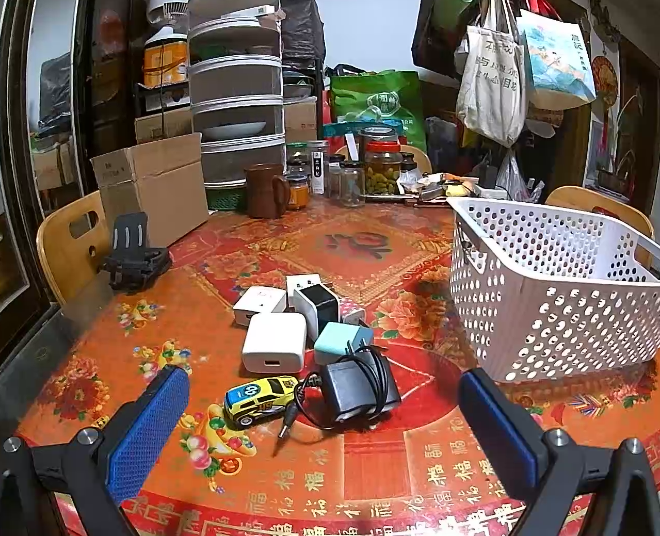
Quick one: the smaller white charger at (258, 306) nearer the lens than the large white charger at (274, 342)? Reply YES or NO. NO
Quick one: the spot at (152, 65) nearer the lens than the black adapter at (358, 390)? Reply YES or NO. NO
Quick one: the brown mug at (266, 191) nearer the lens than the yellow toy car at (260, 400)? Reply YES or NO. NO
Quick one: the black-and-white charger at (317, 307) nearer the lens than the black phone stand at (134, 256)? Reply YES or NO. YES
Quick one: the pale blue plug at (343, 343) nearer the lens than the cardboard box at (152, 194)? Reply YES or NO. YES
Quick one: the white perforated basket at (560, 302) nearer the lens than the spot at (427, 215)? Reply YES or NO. YES
